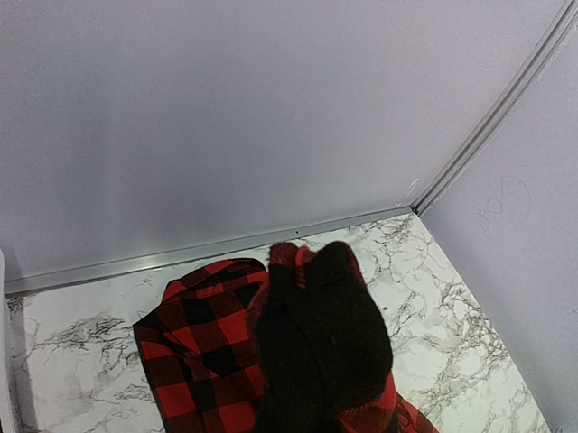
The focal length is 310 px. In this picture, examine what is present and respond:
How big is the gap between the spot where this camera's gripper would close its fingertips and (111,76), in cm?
25.6

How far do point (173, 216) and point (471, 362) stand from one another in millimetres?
592

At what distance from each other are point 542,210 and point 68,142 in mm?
793

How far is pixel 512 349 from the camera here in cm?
54.4

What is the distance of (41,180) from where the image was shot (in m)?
0.23

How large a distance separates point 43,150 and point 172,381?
0.28 meters

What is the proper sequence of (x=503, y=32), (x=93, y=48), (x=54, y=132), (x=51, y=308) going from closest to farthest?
(x=93, y=48), (x=54, y=132), (x=51, y=308), (x=503, y=32)

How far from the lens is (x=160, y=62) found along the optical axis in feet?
0.71

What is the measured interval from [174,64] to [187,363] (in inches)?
12.59

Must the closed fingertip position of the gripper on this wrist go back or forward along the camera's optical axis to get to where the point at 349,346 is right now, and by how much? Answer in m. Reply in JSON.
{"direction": "back", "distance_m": 0.034}

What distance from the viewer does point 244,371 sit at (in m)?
0.35

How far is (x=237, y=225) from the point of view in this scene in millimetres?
468

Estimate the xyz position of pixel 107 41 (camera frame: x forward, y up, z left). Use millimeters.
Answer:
(177, 140, 145)

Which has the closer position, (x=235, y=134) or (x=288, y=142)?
(x=235, y=134)

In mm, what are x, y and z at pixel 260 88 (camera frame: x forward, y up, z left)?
(288, 136, 35)

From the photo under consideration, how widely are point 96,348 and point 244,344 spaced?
19.4 cm

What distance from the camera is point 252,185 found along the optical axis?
410 millimetres

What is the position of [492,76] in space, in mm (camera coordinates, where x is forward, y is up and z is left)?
(446, 276, -374)

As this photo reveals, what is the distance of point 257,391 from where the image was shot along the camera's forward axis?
33.6 centimetres

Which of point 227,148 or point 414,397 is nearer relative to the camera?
point 227,148

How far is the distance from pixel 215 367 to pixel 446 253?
25.13 inches

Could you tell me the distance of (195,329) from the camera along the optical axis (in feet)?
1.17

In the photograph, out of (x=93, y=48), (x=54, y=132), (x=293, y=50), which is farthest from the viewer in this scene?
(x=293, y=50)

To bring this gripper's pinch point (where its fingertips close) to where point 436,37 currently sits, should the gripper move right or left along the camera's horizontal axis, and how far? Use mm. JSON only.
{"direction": "right", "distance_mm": 186}

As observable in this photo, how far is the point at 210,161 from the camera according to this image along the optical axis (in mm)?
338

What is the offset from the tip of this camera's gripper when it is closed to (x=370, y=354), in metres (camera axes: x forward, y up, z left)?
(-0.033, 0.025, -0.015)

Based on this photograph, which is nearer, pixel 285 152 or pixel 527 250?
pixel 285 152
